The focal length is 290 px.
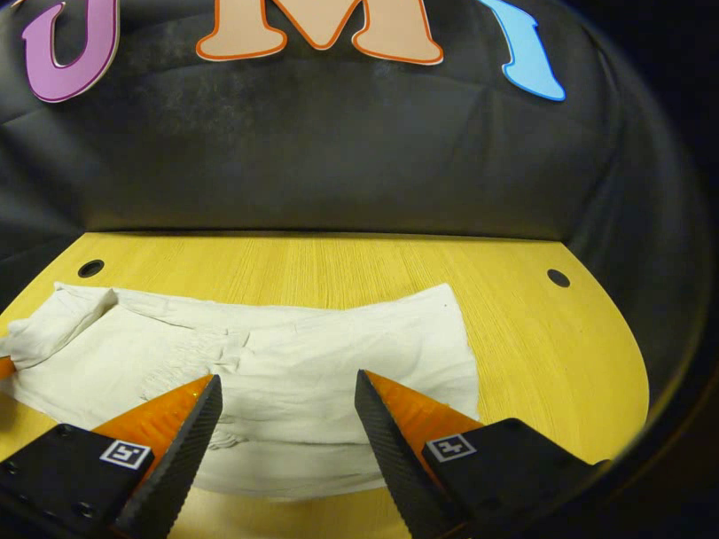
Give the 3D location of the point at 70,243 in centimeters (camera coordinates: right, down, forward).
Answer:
(-72.3, -7.3, 43.9)

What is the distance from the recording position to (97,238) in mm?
474

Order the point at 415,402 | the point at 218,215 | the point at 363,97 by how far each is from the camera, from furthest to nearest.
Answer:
the point at 218,215, the point at 363,97, the point at 415,402

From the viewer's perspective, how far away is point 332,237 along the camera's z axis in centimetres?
53.8

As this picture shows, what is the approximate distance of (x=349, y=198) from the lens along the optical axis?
1.558 feet

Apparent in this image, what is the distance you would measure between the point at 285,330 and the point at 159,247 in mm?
377

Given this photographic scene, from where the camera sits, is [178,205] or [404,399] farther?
[178,205]

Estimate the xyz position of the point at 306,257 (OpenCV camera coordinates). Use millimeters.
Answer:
(-89, -23, 472)

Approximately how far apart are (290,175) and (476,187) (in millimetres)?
336

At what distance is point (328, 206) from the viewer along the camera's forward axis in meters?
0.480

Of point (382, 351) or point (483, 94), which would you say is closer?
point (382, 351)

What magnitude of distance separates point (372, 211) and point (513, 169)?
298 millimetres

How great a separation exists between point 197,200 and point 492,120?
55.5 centimetres

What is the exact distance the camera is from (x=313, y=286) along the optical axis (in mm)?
414

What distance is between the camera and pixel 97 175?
1.104 ft

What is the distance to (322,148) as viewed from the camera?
0.405 meters

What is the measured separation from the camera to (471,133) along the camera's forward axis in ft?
1.343
